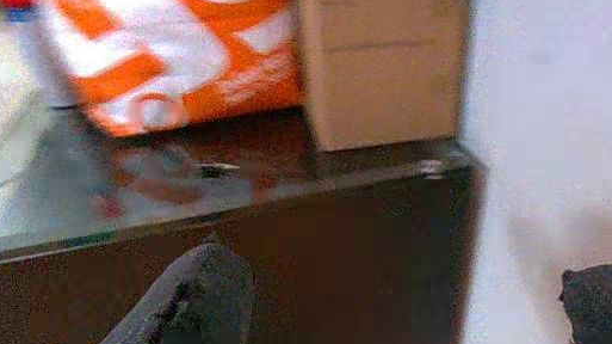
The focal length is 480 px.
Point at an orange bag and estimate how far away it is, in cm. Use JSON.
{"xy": [171, 38], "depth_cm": 57.2}
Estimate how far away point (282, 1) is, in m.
0.598
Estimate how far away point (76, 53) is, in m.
0.578
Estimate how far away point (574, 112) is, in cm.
41.7
